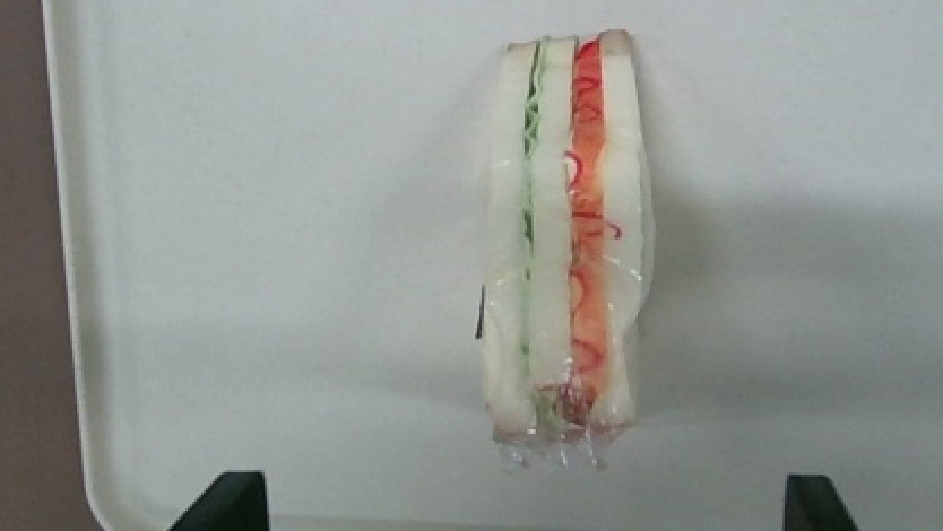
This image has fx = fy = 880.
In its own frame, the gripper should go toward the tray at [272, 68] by 109 mm left and 75 mm up.
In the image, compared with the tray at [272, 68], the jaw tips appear lower.
